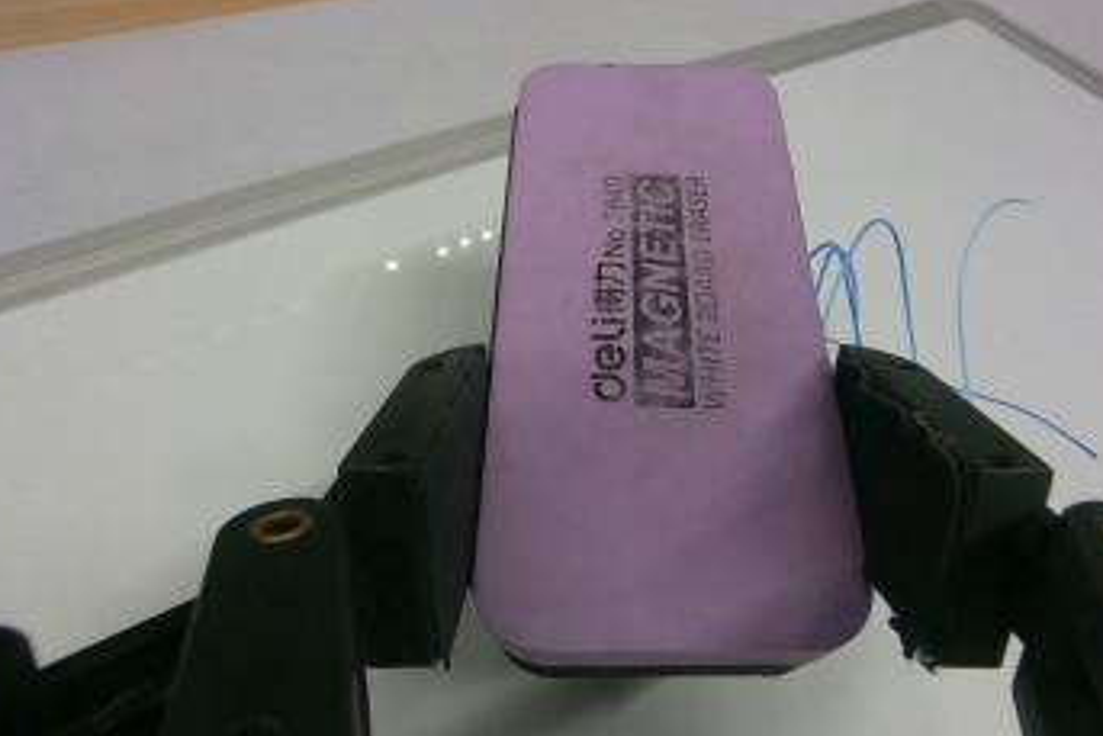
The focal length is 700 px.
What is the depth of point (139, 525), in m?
0.14
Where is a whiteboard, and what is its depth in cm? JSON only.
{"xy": [155, 400], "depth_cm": 15.4}
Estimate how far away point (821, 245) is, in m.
0.21
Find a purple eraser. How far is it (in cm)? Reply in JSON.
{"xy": [667, 538], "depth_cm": 8.4}
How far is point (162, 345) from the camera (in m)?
0.16
